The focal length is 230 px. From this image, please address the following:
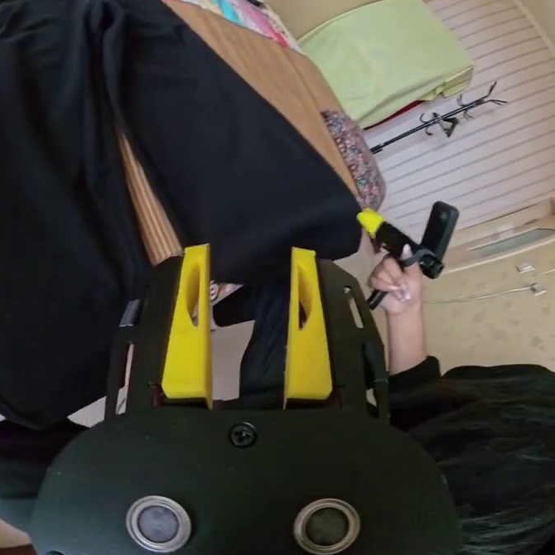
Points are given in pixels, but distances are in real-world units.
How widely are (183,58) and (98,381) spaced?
68.6cm

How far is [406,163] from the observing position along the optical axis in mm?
2416

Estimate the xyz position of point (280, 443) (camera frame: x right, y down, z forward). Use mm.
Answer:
(2, 40, 49)

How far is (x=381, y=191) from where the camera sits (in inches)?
44.99

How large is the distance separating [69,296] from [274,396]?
0.449 metres

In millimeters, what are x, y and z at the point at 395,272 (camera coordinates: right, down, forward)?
(183, -5, 341)

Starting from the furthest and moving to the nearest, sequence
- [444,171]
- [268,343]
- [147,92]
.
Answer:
[444,171] > [268,343] > [147,92]

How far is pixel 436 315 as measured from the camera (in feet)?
4.365

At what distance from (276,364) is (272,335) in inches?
2.95

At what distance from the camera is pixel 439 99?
5.647 feet

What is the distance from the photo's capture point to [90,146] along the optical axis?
23.1cm

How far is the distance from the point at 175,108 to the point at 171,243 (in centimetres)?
28.9

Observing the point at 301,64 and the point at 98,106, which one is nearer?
the point at 98,106

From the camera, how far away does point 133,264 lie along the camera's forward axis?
0.278 m

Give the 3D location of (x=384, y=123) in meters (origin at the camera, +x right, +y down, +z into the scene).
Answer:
(1.294, -1.721, 2.200)

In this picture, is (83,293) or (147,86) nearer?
(83,293)

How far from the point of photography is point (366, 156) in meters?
1.010

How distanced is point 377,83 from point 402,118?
2.055ft

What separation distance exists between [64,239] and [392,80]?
2.615 m

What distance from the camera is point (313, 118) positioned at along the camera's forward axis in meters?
0.842

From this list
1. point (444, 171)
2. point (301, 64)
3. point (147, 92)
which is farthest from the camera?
point (444, 171)

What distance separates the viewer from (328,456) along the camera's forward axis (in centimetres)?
4.8

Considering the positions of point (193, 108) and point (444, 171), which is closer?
point (193, 108)
